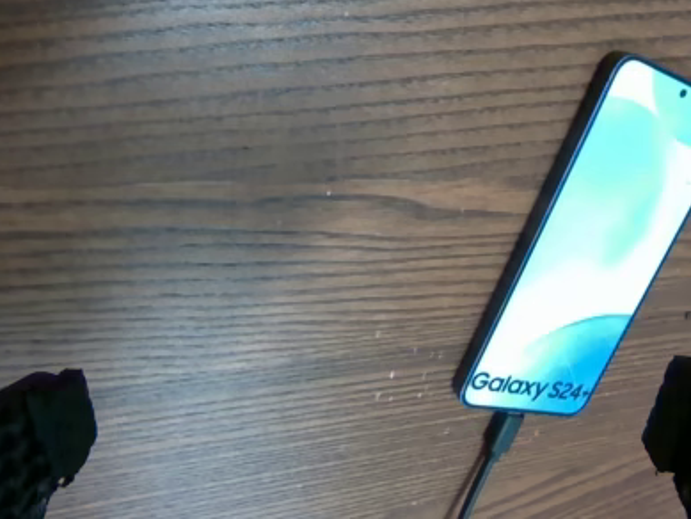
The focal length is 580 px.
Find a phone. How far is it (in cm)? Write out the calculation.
Position in the image: (656, 125)
Edge pixels: (511, 409), (677, 76)
Apparent span = √((677 - 511)² + (409 - 76)²) = 372 px
Actual span ≈ 15.6 cm
Depth = focal length × actual span / apparent span = 580 × 15.6 / 372 = 24.3 cm
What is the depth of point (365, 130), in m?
0.195
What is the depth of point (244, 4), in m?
0.167
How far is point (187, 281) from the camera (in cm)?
19.2
